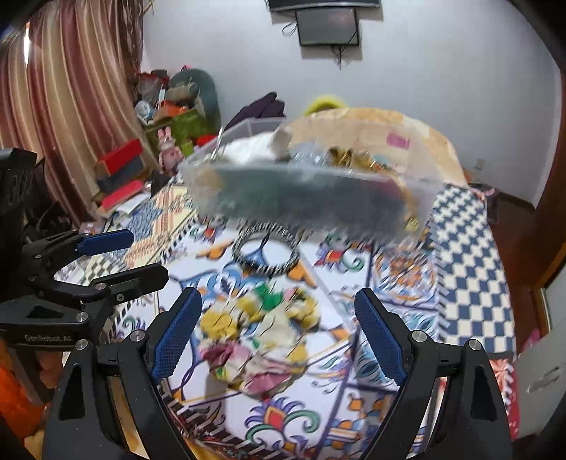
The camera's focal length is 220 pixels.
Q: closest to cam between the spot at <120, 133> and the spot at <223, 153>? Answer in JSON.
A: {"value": "spot at <223, 153>"}
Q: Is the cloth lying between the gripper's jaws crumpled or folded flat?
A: Crumpled
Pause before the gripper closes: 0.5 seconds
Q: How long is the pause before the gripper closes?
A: The pause is 0.5 seconds.
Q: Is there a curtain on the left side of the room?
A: Yes, there is.
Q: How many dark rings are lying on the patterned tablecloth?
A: One ring
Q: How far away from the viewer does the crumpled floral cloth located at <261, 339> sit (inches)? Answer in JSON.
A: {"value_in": 5}
